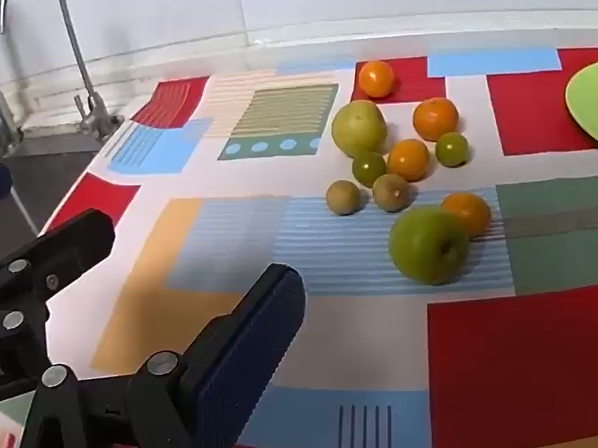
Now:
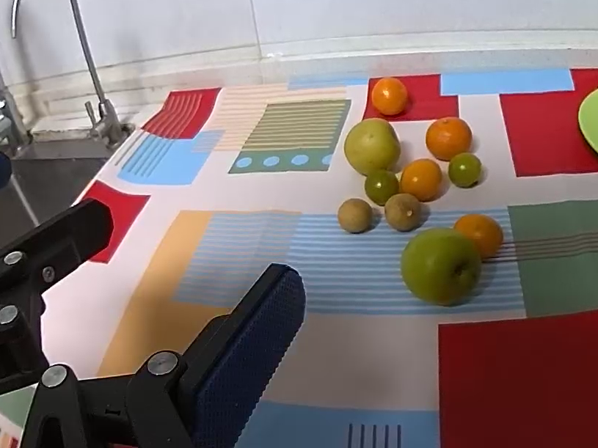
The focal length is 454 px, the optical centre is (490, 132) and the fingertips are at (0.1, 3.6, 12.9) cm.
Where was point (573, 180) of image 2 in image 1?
[561, 158]
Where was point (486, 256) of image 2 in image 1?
[474, 235]
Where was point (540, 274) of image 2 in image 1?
[529, 252]
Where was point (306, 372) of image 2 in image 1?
[297, 355]
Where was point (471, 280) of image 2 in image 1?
[459, 259]
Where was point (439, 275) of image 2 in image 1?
[426, 253]
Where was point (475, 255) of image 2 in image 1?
[463, 234]
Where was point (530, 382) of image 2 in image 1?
[520, 360]
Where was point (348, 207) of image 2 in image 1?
[336, 189]
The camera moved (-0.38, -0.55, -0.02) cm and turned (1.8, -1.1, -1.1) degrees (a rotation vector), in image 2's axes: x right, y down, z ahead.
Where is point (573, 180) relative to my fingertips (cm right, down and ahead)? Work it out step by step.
Same point in image 1: (561, 158)
Lens distortion: small
With the camera's turn undone = (561, 158) rotated by (-1.8, 1.1, 1.1) degrees = (569, 174)
Shift in y = 174 − 180 = -6 px, too small to triangulate
Depth ≈ 38.8 cm
Right of the camera = (x − centre x) × depth ÷ focal length = (573 − 490) × 38.8 ÷ 454 = 7.1 cm
Down from the camera = (y − centre y) × depth ÷ focal length = (180 − 132) × 38.8 ÷ 454 = 4.1 cm
From the fingertips = (right, down, depth) − fingertips = (7.1, 4.1, 38.8) − (0.1, 3.6, 12.9) = (7.0, 0.5, 25.9) cm
Between the fingers? no
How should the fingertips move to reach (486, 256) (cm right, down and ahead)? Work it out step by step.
Same point in image 1: (474, 235)
Lens distortion: small
With the camera's turn undone = (474, 235) rotated by (-1.8, 1.1, 1.1) degrees = (481, 250)
Shift in y = 250 − 256 = -6 px, too small to triangulate
Depth ≈ 30.1 cm
Right of the camera ≈ -0.3 cm
Down from the camera ≈ 8.5 cm
From the fingertips = (right, down, depth) − fingertips = (-0.3, 8.5, 30.1) − (0.1, 3.6, 12.9) = (-0.4, 4.9, 17.2) cm
Between the fingers? no
